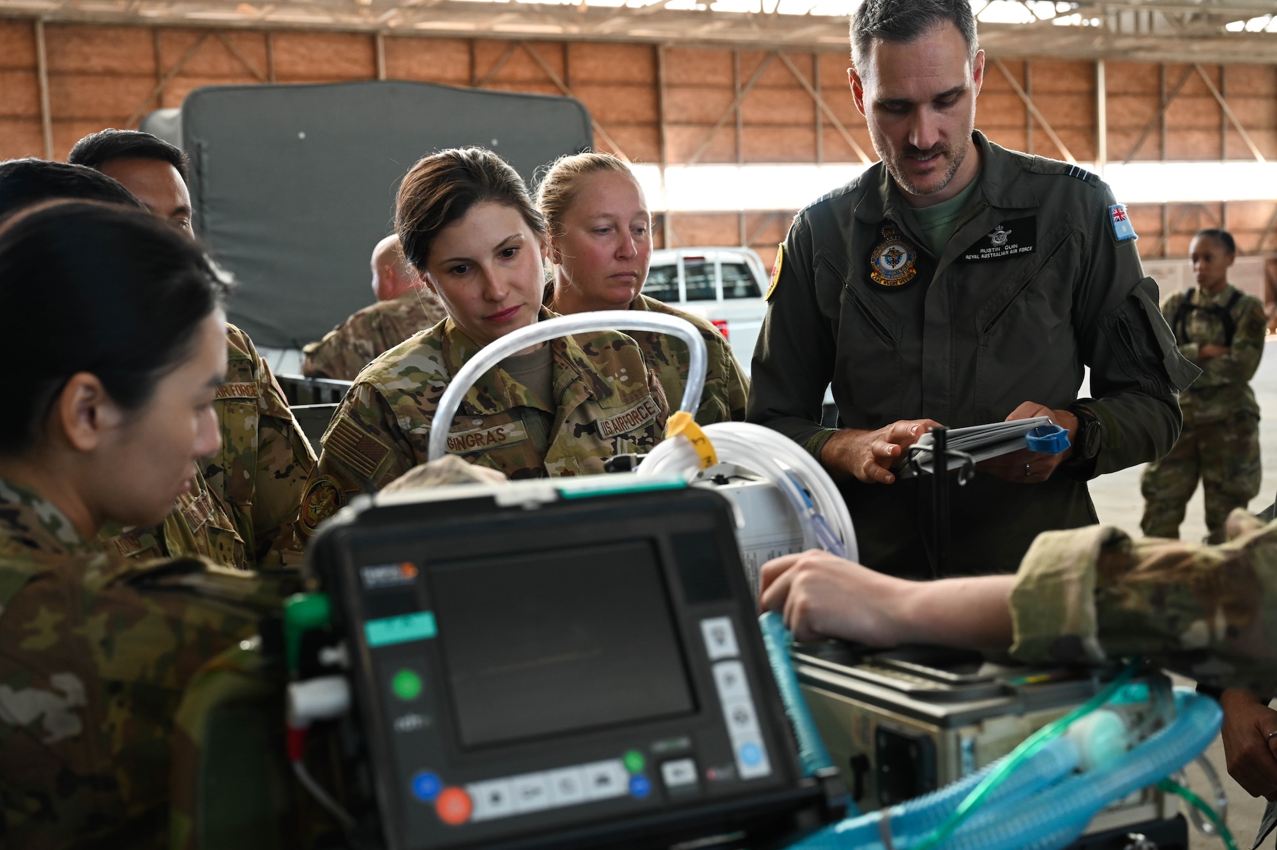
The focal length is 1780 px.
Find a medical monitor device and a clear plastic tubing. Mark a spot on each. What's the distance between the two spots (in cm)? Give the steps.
Medical monitor device: pixel (560, 668), depth ~ 103.7 cm
Clear plastic tubing: pixel (563, 331), depth ~ 140.2 cm
Offset in the image plane ~ 21.6 cm
Depth offset = 140.2 - 103.7 = 36.5 cm
Distance = sqrt(offset in the image plane**2 + depth offset**2) = sqrt(21.6**2 + 36.5**2) = 42.4 cm
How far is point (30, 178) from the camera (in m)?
1.568
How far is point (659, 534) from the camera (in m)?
1.065
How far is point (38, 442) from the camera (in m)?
1.212
